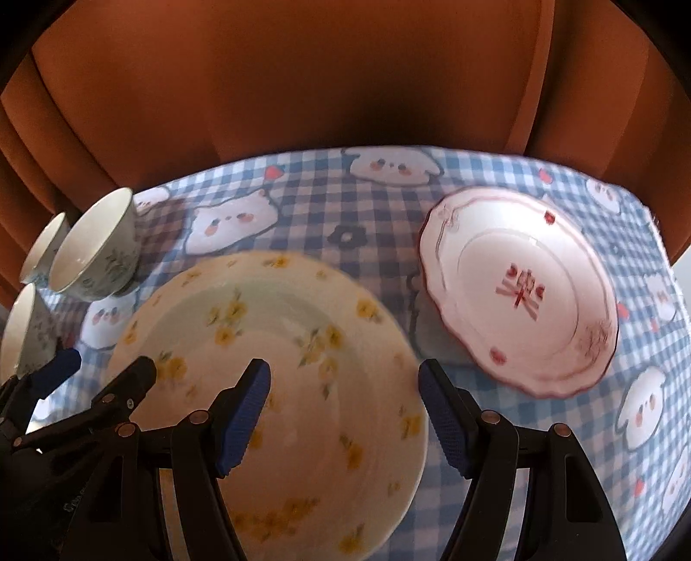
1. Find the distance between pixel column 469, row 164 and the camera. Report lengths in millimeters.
251 mm
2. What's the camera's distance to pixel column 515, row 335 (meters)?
0.155 m
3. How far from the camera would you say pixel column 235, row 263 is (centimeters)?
16.4 cm
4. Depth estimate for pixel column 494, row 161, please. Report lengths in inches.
9.7 in
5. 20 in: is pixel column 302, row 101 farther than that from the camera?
No
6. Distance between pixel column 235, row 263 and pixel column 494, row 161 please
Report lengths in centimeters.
29.6 cm
